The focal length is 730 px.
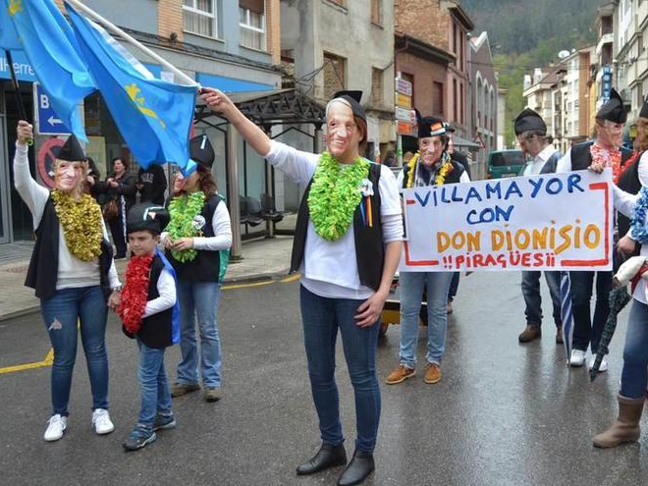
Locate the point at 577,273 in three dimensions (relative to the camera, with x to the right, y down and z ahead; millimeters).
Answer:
(1965, 236, 5548)

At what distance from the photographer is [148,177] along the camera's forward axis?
1280 centimetres

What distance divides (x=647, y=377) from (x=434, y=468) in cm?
137

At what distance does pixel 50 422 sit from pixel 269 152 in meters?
2.34

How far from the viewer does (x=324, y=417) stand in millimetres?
3997

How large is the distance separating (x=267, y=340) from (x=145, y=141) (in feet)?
10.7

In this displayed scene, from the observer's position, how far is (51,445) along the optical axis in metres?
4.52

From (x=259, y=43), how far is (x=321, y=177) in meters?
18.2

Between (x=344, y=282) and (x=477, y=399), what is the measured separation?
1.99 meters

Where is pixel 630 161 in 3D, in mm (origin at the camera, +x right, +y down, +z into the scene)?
(2248, -598, 5233)

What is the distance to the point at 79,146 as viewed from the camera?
4.59 m

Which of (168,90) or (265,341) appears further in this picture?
(265,341)

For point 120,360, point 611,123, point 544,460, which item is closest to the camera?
point 544,460

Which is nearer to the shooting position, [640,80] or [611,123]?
[611,123]

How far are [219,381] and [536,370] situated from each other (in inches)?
98.2

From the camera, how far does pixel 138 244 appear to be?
4466 millimetres

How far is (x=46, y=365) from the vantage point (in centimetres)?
641

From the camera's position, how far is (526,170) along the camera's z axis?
6.42m

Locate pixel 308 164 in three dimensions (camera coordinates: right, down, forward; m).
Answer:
(-0.08, -0.41, 3.82)

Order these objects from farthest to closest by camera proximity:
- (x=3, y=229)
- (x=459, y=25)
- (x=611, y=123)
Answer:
1. (x=459, y=25)
2. (x=3, y=229)
3. (x=611, y=123)

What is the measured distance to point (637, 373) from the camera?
4.12 m

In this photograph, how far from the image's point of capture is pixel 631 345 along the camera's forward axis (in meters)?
4.10

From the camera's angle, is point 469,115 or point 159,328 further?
point 469,115
